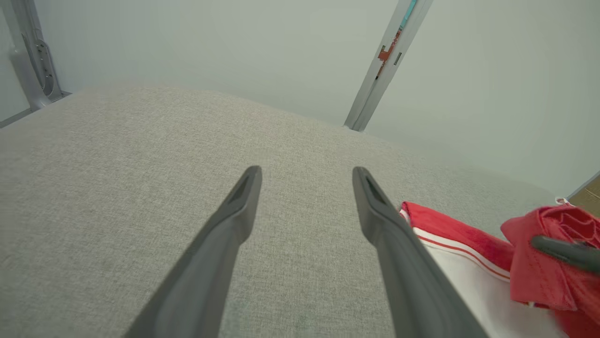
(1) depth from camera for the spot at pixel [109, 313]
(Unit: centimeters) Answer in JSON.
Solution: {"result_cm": 13.9}
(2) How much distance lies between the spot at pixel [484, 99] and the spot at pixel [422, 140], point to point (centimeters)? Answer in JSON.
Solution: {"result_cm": 21.7}
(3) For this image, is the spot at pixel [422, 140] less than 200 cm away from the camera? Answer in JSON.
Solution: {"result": true}
